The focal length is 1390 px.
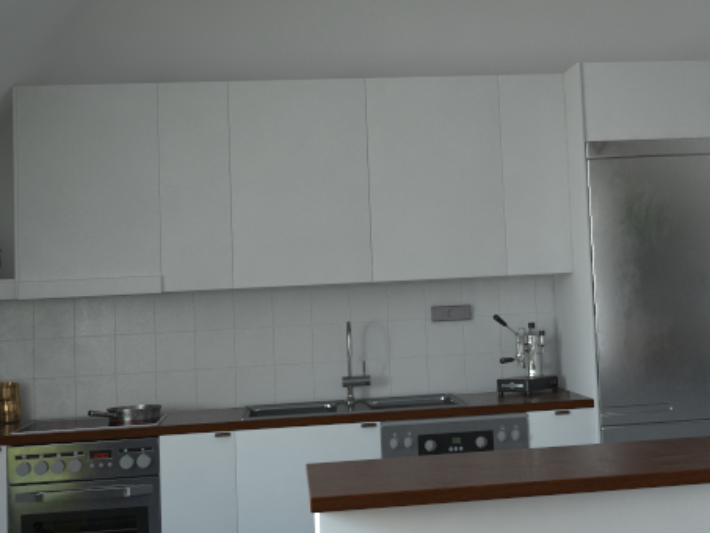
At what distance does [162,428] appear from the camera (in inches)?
229

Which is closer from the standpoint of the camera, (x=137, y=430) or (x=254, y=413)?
(x=137, y=430)

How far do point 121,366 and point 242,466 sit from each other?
1008mm

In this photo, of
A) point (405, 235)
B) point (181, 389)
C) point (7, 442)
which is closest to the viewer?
point (7, 442)

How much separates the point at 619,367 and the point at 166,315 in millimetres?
2104

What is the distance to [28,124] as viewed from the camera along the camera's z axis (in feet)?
20.0

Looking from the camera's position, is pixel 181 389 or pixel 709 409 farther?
pixel 181 389

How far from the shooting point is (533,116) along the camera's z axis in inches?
244

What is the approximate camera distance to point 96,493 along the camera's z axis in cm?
576

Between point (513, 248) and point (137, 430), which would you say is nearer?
point (137, 430)

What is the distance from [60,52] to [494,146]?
199cm

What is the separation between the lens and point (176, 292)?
6.57 m

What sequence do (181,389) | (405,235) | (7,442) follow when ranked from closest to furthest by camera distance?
(7,442) < (405,235) < (181,389)

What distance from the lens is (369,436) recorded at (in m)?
5.86

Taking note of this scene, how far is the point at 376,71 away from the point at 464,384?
1.55 metres

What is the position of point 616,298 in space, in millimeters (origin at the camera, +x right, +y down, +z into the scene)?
(1116, 141, 5889)

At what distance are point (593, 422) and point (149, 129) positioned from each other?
2.28 metres

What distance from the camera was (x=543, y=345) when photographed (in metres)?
6.46

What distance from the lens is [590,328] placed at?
591 centimetres

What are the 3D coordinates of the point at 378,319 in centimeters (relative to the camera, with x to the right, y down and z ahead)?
(11, 24, 662)

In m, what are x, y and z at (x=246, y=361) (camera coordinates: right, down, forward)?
(-0.49, 0.43, 6.58)

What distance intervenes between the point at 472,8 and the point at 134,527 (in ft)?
9.30

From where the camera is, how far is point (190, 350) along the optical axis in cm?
657
